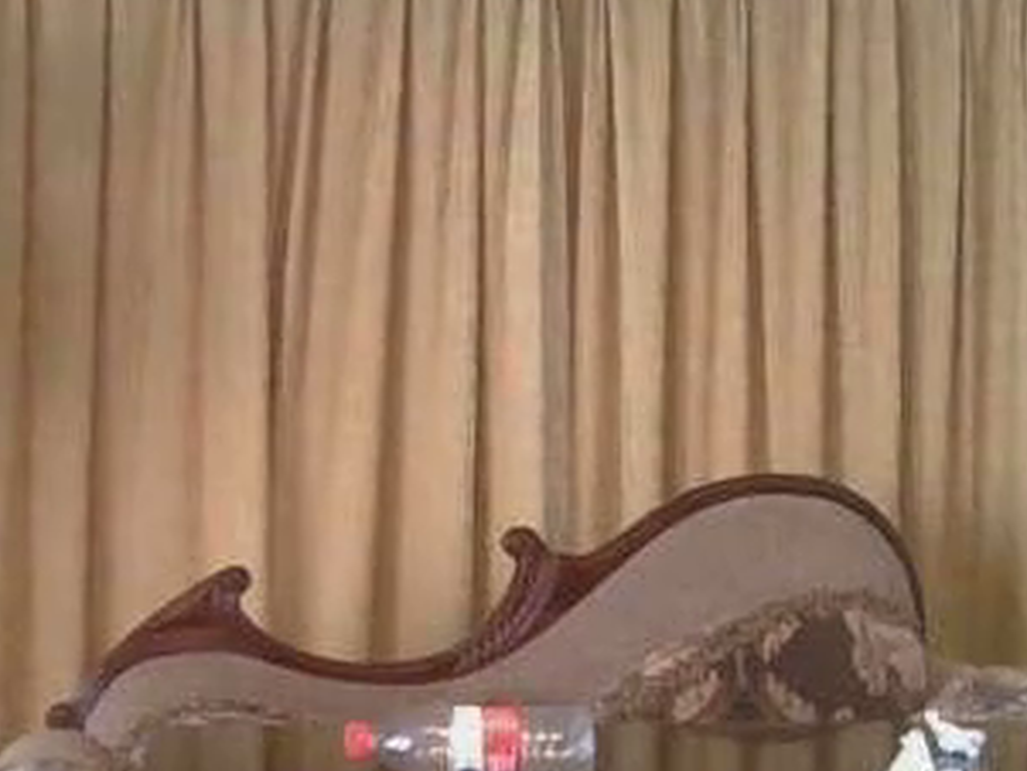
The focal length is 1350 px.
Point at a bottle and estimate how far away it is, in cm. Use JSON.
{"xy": [448, 742], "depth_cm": 112.7}
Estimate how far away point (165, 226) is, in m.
3.072
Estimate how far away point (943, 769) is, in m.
1.076
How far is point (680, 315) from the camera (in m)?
3.218
